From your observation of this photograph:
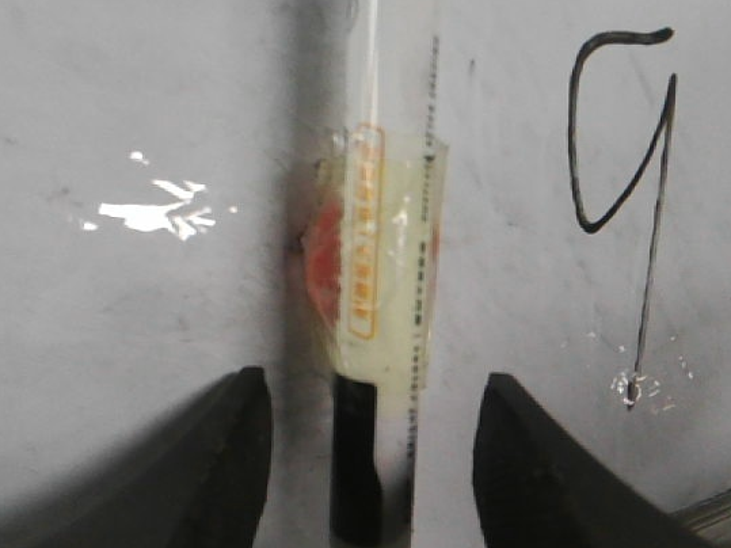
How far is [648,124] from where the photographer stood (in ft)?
0.586

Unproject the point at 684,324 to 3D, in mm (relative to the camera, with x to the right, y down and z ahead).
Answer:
(97, 15, 206)

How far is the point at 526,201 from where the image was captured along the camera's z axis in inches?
6.22

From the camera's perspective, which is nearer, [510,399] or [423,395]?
[510,399]

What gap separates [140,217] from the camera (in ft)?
0.351

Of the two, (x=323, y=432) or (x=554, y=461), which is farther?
(x=323, y=432)

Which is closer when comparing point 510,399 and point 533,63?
point 510,399

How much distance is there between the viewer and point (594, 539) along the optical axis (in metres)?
0.071

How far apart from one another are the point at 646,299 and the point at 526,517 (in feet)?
0.400

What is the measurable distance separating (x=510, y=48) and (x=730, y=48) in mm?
89

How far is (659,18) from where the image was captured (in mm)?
172

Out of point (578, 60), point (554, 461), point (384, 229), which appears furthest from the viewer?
point (578, 60)

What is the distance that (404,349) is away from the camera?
111 millimetres

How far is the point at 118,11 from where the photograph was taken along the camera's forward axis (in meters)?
0.100

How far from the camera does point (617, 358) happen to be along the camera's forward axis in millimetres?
190

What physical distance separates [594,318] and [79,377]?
130mm

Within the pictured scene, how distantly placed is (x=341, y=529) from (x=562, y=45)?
0.379 feet

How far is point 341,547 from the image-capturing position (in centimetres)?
11.7

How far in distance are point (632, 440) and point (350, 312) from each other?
0.130 meters

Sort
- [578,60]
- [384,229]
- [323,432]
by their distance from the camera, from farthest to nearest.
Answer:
[578,60], [323,432], [384,229]

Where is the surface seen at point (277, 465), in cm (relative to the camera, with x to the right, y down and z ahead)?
(-1.7, 3.6, 13.1)

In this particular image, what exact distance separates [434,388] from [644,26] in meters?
0.108

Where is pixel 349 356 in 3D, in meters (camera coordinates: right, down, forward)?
(-0.003, 0.013, 0.111)
